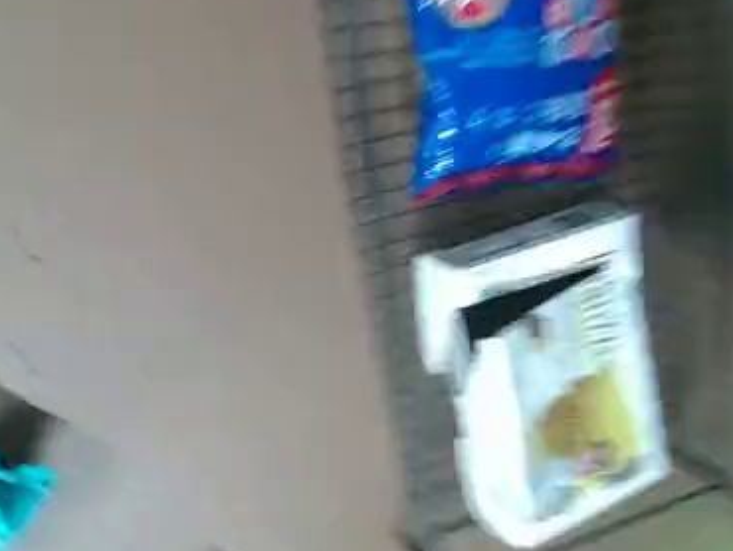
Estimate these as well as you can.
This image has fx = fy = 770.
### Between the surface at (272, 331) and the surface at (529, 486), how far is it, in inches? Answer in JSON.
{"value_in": 5.8}

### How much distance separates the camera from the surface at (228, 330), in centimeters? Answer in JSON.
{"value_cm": 37.2}

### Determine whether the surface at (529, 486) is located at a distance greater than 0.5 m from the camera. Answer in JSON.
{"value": false}

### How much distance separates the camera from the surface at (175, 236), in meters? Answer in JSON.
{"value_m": 0.354}

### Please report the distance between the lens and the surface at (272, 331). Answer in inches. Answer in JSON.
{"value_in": 15.0}

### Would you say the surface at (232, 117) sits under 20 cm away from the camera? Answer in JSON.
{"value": false}

